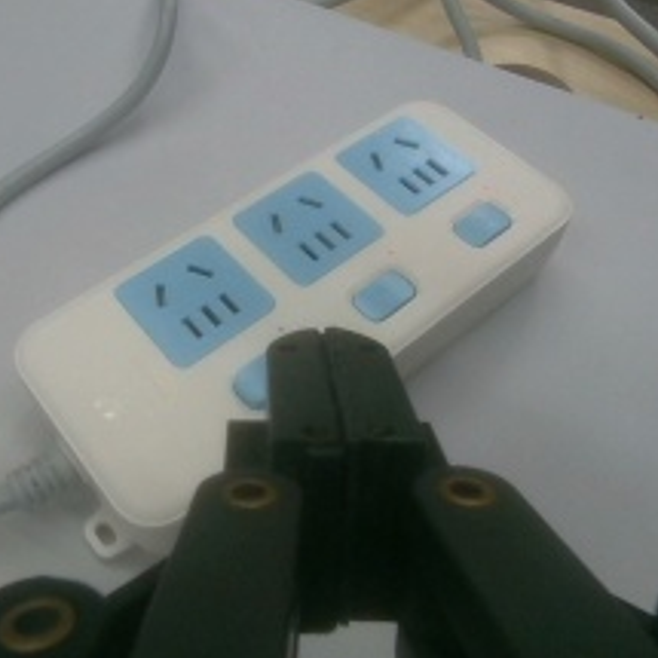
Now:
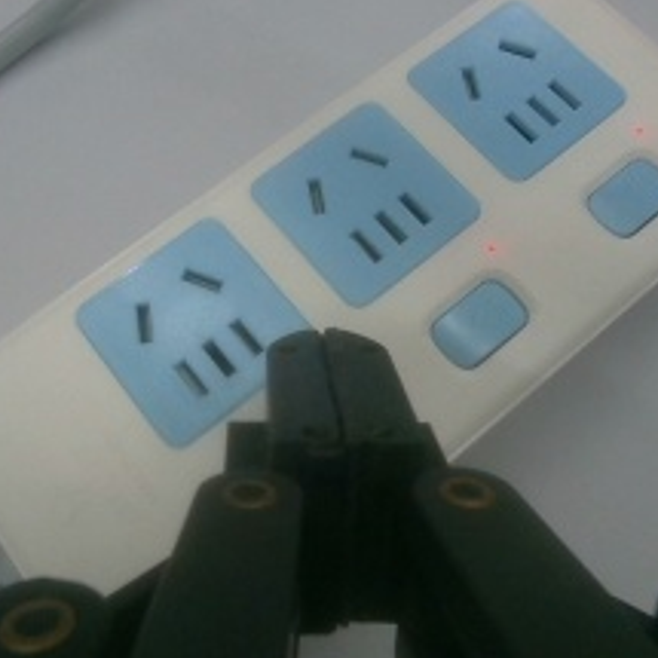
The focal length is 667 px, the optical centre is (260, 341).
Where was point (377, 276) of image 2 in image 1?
[316, 269]
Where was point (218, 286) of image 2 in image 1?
[211, 274]
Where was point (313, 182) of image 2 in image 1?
[274, 215]
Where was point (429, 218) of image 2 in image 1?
[350, 236]
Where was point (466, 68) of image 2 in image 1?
[373, 153]
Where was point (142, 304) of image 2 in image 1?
[159, 285]
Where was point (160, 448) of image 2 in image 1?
[172, 369]
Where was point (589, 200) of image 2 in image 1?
[454, 226]
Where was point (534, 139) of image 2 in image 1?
[417, 192]
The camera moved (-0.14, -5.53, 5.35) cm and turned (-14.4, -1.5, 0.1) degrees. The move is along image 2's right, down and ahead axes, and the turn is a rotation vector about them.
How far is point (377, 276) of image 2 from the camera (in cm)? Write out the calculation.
Match in image 1: (316, 269)
Lens distortion: small
With the camera's turn undone = (316, 269) rotated by (14.4, 1.5, -0.1) degrees = (337, 90)
Parallax in y = 90 - 276 = -186 px
Pixels from centre = 90 - 341 = -251 px
Depth = (focal length * move down - pixels from centre * move ahead) / parallax = (667 * (-5.53) - (-251) * 5.35) / (-186) = (-3688.51 - (-1342.85)) / (-186) = -2345.66 / (-186) = 12.6 cm
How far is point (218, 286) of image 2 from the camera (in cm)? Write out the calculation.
Match in image 1: (211, 274)
Lens distortion: small
With the camera's turn undone = (211, 274) rotated by (14.4, 1.5, -0.1) degrees = (226, 97)
Parallax in y = 97 - 286 = -189 px
Pixels from centre = 97 - 341 = -244 px
Depth = (focal length * move down - pixels from centre * move ahead) / parallax = (667 * (-5.53) - (-244) * 5.35) / (-189) = (-3688.51 - (-1305.4)) / (-189) = -2383.11 / (-189) = 12.6 cm
